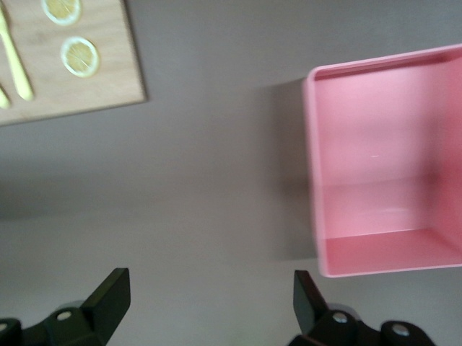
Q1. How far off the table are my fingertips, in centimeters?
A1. About 35 cm

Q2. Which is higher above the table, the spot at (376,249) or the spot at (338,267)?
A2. The spot at (338,267)

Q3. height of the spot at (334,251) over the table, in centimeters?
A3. About 4 cm

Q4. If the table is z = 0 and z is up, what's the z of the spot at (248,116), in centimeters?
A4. About 0 cm

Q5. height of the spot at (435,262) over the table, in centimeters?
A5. About 9 cm

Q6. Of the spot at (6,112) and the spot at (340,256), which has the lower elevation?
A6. The spot at (6,112)

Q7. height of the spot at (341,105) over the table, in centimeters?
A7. About 0 cm

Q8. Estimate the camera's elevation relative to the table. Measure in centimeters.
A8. About 48 cm

